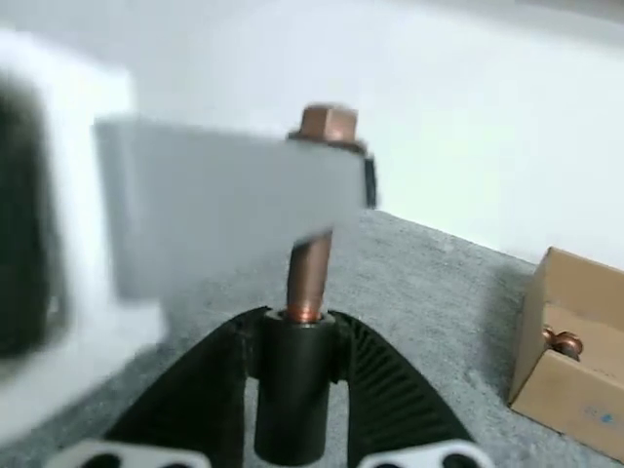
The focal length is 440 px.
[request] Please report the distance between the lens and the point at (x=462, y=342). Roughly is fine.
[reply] 0.32m
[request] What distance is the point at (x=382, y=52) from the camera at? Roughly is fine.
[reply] 0.42m
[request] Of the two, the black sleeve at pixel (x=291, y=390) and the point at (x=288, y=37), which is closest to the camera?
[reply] The black sleeve at pixel (x=291, y=390)
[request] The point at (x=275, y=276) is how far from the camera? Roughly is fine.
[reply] 0.35m
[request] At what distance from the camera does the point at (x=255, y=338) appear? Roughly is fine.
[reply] 0.11m
